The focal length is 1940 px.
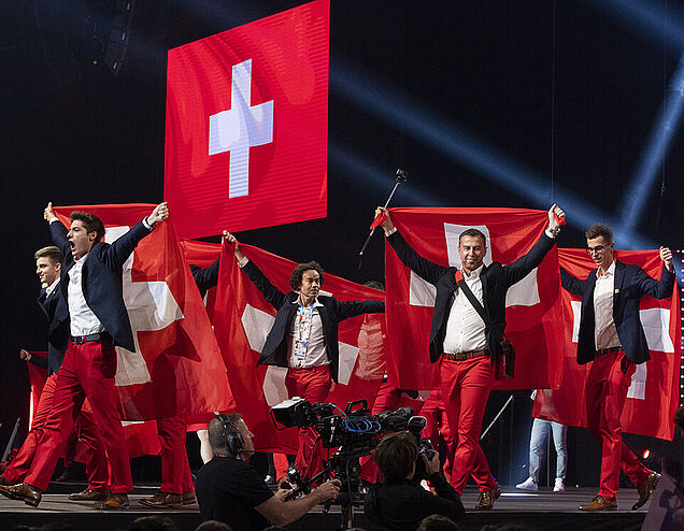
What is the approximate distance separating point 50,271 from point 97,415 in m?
2.22

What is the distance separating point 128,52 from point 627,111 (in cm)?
497

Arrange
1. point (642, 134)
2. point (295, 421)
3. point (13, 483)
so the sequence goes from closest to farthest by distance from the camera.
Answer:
1. point (295, 421)
2. point (13, 483)
3. point (642, 134)

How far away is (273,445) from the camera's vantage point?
14344 mm

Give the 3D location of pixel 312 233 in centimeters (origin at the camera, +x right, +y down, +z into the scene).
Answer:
(-28, -30, 1864)

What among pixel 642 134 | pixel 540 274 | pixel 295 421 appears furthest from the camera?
pixel 642 134

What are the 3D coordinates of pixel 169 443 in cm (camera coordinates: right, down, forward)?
(-109, 113, 1229)

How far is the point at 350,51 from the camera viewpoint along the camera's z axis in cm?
1850

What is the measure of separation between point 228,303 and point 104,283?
3516mm

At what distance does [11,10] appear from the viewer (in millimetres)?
18750

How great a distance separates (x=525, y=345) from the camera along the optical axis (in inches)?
524

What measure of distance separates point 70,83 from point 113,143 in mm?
777

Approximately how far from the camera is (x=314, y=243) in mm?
18641

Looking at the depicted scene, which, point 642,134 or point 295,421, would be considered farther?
point 642,134

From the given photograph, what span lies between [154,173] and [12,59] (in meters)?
1.92

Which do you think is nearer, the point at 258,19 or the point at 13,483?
the point at 13,483

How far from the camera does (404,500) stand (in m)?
7.81

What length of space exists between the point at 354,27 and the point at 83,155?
3.04 metres

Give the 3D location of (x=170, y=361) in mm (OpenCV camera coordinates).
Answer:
(-1095, 615, 12406)

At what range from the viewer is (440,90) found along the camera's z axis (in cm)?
1820

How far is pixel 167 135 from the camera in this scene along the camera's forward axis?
19.2 meters

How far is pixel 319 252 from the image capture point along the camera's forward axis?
18.6 metres
